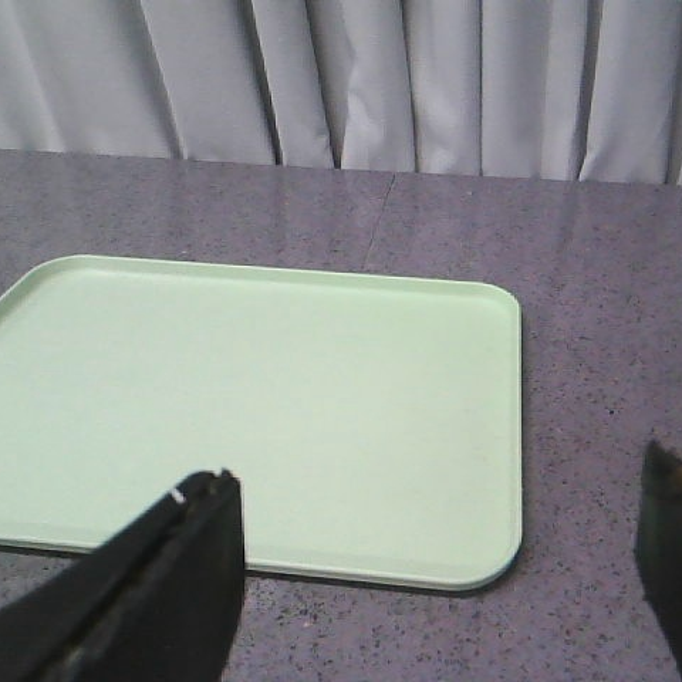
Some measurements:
how far forward must the claw go to be level with the green tray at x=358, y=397 -> 11.9 in
Say whether the arm needs to shift left or right to align with the green tray. -> Left
